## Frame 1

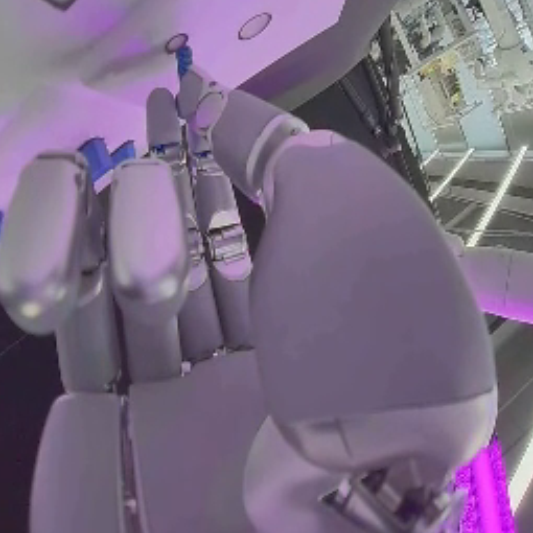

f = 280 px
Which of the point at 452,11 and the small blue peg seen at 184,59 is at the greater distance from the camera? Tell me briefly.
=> The point at 452,11 is farther.
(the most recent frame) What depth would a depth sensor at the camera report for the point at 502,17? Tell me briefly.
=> About 1.603 metres from the camera.
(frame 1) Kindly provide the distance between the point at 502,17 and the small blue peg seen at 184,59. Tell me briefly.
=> Around 3.203 metres, point to point.
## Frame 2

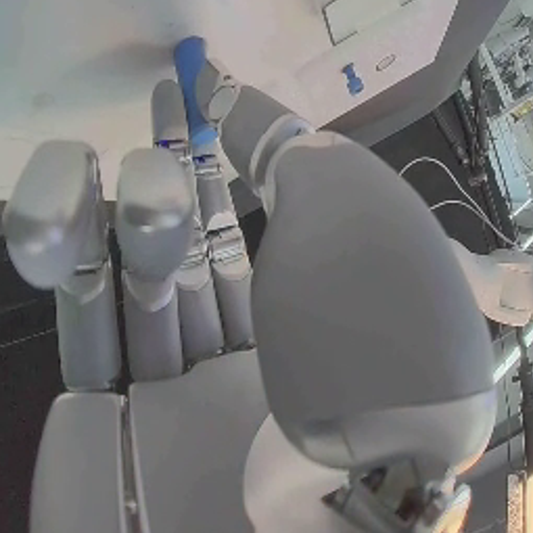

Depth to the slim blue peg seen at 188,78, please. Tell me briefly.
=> I'd say 0.114 metres.
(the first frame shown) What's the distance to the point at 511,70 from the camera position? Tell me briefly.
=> 1.849 metres.
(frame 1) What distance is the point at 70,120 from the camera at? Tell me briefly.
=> It's 0.113 metres away.
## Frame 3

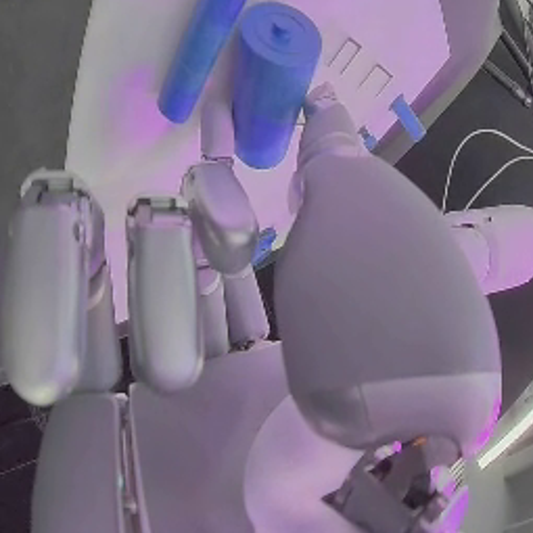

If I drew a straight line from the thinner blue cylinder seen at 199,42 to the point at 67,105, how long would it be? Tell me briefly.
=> I get 0.054 metres.
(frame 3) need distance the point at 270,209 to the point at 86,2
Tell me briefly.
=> I'd say 0.253 metres.
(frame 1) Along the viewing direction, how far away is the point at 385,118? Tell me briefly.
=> Depth: 0.611 metres.
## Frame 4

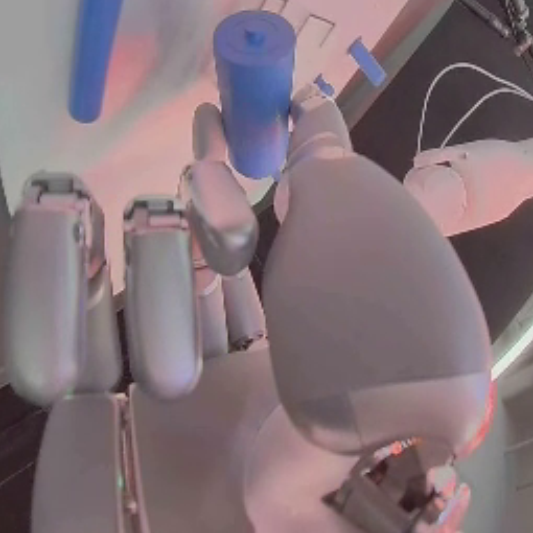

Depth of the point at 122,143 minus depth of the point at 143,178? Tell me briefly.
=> That's about -0.039 metres.
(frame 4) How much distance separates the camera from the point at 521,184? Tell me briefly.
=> The depth is 0.329 metres.
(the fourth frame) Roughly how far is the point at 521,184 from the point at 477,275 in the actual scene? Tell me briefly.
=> Approximately 0.736 metres.
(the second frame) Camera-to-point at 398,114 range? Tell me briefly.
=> Close to 0.468 metres.
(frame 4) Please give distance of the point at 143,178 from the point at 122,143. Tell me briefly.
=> Roughly 0.040 metres in a straight line.
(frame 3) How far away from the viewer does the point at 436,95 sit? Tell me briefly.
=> 0.384 metres from the camera.
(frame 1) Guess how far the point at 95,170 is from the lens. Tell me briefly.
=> It's about 0.144 metres away.
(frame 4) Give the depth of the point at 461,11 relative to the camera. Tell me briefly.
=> The camera is 0.471 metres from the point at 461,11.
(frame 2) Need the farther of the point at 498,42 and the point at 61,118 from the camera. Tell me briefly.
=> That's the point at 498,42.
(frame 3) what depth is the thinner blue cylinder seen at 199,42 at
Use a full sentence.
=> The camera is 0.077 metres from the thinner blue cylinder seen at 199,42.
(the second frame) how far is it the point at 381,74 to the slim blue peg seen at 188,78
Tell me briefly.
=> Just about 0.228 metres.
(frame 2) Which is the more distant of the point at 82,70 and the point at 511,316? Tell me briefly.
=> It's the point at 511,316.
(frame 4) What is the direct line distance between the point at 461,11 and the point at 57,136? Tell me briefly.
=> 0.827 metres
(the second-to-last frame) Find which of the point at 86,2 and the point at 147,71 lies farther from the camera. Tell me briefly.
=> My answer is the point at 147,71.
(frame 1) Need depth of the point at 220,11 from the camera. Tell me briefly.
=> The depth is 0.108 metres.
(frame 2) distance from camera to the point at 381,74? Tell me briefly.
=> It's about 0.250 metres away.
